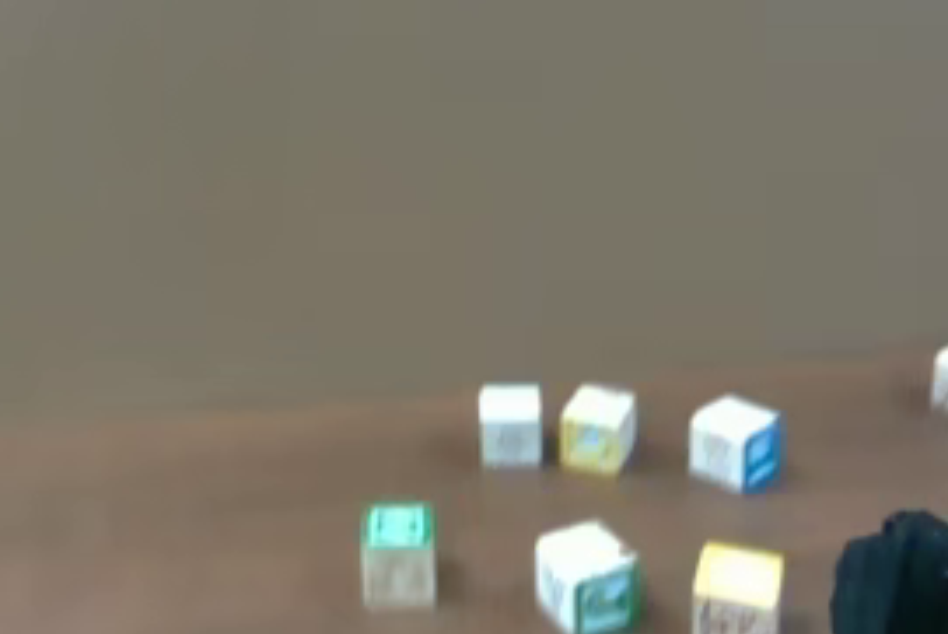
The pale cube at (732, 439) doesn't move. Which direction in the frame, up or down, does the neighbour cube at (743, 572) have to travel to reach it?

Up

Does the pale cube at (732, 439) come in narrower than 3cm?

No

